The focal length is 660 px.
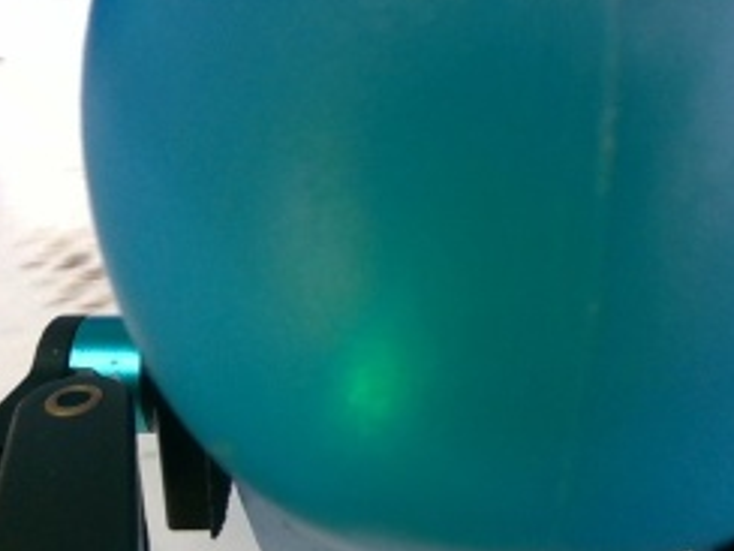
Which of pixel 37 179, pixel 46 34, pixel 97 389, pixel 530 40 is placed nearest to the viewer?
pixel 530 40

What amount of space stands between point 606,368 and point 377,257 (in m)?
0.02

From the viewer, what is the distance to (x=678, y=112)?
0.05 metres

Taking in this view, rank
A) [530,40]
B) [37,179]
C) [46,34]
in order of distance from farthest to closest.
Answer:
[46,34], [37,179], [530,40]

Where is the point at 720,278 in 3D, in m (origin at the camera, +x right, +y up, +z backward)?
(0.026, 0.000, -0.051)

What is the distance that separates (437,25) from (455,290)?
0.02 metres

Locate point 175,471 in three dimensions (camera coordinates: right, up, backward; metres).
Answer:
(-0.027, -0.028, -0.092)

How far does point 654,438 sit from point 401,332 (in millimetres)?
22

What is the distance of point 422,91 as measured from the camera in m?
0.05

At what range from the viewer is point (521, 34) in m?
0.05

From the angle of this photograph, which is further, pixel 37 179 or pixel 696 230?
pixel 37 179

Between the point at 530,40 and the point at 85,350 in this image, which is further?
the point at 85,350

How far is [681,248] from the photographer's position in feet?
0.16

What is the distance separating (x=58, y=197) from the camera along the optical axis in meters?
0.28

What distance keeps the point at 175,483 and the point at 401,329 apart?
5.8cm

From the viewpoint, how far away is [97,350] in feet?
0.29

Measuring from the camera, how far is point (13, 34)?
32.5 centimetres

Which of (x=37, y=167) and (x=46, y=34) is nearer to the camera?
(x=37, y=167)

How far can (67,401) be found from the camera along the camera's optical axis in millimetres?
74

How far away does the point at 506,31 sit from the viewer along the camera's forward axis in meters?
0.05

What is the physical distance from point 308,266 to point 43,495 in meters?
0.04

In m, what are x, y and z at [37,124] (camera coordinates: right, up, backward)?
(-0.156, 0.071, -0.295)

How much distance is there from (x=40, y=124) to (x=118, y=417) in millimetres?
271
